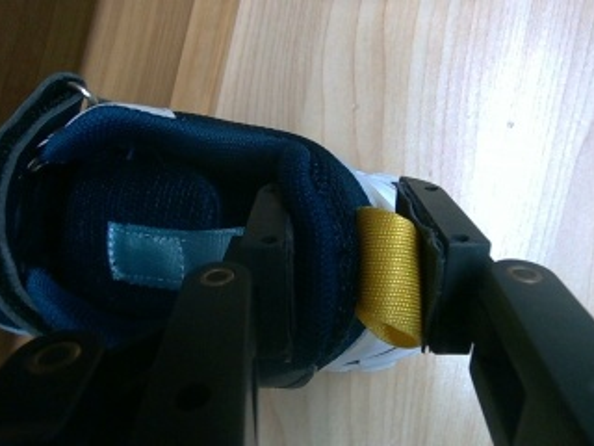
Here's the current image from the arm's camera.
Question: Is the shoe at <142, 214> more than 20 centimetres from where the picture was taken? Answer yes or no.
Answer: No

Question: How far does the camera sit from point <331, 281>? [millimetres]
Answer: 93 millimetres

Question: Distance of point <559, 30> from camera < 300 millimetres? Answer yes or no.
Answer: Yes

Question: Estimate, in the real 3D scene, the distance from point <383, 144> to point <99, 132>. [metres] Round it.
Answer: 0.13 metres

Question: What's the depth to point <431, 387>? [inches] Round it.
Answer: 7 inches

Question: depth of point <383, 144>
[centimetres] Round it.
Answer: 20 centimetres

